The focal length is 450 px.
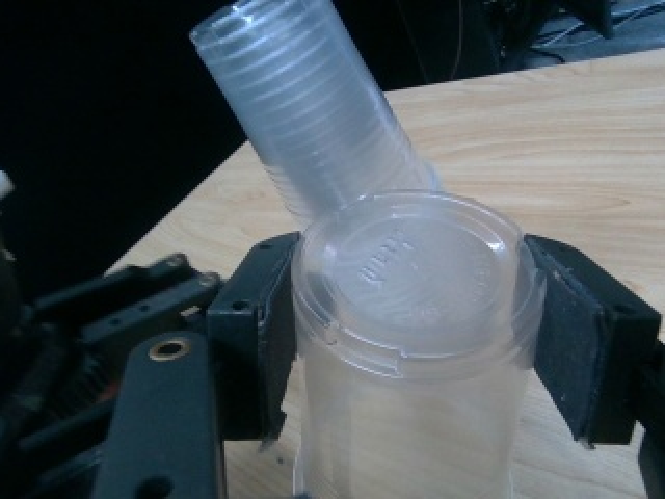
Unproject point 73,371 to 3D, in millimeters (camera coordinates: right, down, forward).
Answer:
(-83, 39, 151)

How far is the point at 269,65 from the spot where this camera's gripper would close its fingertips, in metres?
0.09

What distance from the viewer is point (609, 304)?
0.225 feet

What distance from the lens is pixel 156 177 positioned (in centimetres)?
101.1

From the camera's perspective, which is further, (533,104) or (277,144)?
(533,104)

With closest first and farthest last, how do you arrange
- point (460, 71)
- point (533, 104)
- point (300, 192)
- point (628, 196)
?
1. point (300, 192)
2. point (628, 196)
3. point (533, 104)
4. point (460, 71)

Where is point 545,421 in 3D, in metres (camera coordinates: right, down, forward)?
(0.092, 0.074, 0.188)

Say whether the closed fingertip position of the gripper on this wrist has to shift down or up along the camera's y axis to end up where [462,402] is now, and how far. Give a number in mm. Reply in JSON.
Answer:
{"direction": "down", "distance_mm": 22}

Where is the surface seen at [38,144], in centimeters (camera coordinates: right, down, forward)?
(-52.1, -18.7, 83.7)

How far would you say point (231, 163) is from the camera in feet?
2.05

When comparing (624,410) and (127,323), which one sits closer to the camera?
(624,410)

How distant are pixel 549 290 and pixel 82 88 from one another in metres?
0.97

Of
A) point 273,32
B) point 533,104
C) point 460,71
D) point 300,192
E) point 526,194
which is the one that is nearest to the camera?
point 273,32

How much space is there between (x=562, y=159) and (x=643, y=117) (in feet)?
0.20

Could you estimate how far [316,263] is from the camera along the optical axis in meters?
0.09

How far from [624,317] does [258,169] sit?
52.6 centimetres

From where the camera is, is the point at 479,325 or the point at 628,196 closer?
the point at 479,325

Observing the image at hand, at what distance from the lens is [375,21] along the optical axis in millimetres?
1489

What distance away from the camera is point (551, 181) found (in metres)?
0.29

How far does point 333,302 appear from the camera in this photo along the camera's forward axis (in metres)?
0.09

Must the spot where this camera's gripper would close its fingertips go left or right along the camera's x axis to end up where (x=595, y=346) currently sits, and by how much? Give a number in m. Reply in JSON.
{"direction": "right", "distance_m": 0.025}

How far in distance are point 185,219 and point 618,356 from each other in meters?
0.53

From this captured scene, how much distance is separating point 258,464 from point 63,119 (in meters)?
0.83

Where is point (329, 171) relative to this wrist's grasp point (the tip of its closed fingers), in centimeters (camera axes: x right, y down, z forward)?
(-1.8, -3.5, 5.8)

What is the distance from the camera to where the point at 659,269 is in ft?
0.69

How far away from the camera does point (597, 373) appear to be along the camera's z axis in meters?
0.07

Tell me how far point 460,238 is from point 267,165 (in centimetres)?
10.6
